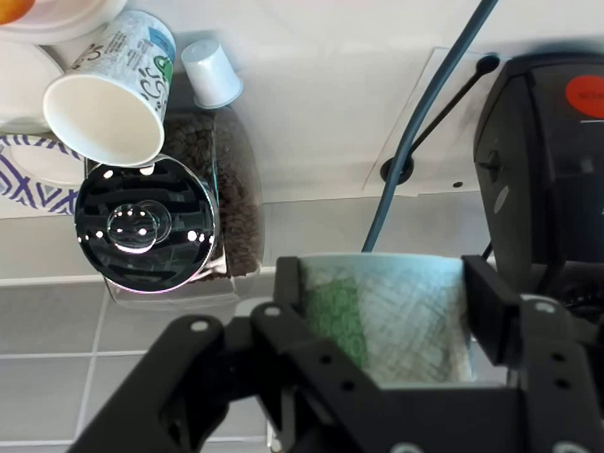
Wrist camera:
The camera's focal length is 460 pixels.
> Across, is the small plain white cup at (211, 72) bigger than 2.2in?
nope
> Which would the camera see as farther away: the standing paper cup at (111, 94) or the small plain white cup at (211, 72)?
small plain white cup
